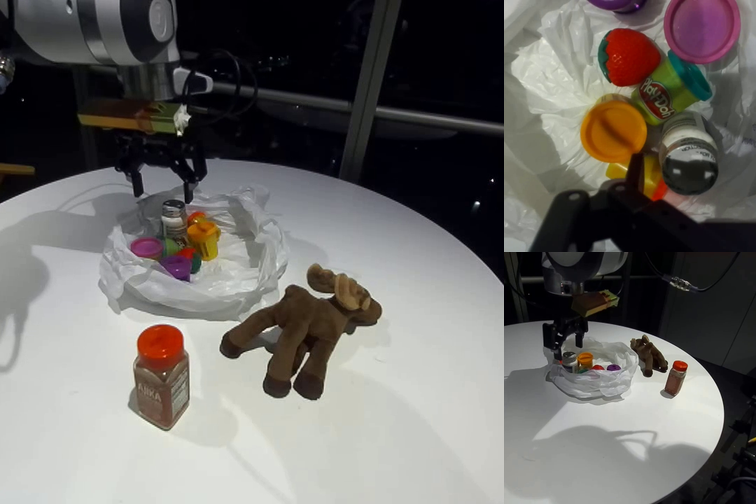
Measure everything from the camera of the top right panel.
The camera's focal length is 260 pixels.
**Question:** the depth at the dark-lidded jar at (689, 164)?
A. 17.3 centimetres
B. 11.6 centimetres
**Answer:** A

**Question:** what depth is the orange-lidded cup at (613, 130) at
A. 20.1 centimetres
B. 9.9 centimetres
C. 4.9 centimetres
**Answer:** A

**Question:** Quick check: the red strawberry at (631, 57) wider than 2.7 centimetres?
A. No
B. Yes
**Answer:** B

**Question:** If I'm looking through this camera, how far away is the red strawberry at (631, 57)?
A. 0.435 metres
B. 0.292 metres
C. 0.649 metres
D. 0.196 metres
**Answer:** D

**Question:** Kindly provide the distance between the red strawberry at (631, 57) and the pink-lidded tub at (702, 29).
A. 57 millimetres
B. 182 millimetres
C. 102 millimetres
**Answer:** A

